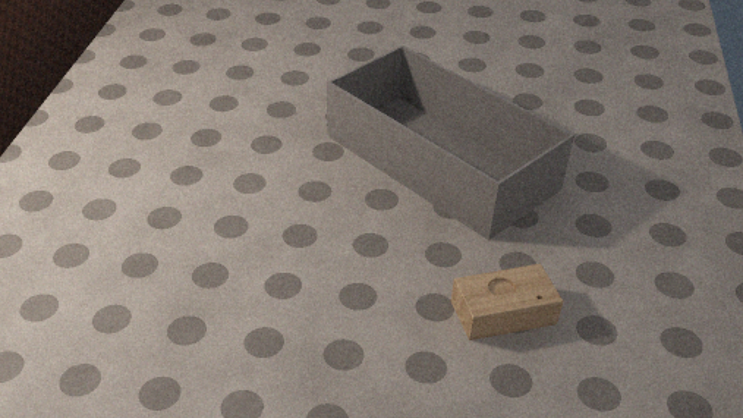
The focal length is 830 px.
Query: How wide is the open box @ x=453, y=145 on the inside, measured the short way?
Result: ~9cm.
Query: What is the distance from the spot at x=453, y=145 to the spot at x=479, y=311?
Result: ~22cm.
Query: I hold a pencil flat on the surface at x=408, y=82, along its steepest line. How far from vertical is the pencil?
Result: ~0 degrees.
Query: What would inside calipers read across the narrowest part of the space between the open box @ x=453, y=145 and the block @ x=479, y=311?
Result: ~6cm.
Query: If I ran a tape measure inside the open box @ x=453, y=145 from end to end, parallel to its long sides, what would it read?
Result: ~19cm.
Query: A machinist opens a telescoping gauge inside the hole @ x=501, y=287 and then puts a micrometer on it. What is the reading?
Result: ~2cm.
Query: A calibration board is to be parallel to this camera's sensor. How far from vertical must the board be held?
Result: ~40 degrees.
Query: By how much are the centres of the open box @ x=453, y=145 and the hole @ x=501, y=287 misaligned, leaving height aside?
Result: ~18cm.
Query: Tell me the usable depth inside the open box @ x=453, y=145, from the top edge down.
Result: ~5cm.
